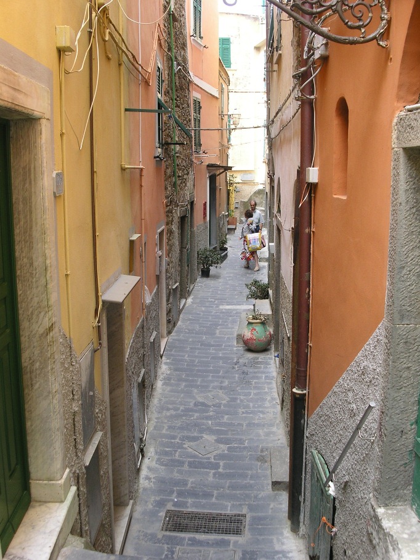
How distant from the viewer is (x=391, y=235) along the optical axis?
302cm

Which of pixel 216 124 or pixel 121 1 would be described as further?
pixel 216 124

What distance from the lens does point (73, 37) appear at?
12.6 feet

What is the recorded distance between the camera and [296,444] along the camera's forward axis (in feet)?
19.9

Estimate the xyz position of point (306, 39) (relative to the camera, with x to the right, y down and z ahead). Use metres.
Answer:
(0.91, -2.27, 5.39)

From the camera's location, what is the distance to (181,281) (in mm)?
14906

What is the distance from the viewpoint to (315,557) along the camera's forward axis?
17.2 feet

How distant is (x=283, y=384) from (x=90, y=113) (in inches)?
214

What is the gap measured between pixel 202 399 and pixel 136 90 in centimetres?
496

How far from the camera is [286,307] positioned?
8016mm

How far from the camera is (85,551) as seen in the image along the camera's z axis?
3385 millimetres

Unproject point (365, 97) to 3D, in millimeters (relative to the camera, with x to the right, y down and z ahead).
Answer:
(998, -1174, 3674)

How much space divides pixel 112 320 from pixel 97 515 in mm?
1930

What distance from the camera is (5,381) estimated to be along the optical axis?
3182 mm

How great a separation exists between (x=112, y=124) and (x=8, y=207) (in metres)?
2.67

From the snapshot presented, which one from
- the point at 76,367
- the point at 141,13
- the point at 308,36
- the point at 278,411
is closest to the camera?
the point at 76,367

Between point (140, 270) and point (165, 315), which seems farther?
point (165, 315)

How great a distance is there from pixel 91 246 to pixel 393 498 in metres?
2.78

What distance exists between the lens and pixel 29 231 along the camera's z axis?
3211 mm

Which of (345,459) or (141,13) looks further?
(141,13)

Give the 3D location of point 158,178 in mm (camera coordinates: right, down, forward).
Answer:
(-908, -1783, 10109)

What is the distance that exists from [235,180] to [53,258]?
116 ft

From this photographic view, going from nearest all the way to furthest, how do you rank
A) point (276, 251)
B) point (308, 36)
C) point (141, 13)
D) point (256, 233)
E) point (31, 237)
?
1. point (31, 237)
2. point (308, 36)
3. point (141, 13)
4. point (276, 251)
5. point (256, 233)
